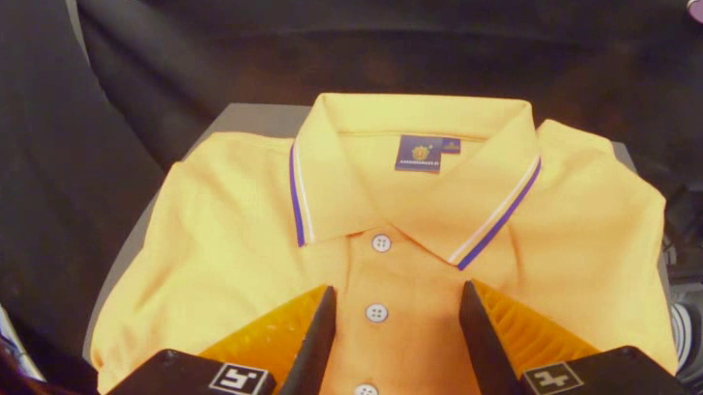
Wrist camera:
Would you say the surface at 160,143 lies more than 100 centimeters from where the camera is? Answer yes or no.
no
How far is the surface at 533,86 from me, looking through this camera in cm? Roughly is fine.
49 centimeters
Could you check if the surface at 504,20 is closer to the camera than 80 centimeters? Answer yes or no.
yes
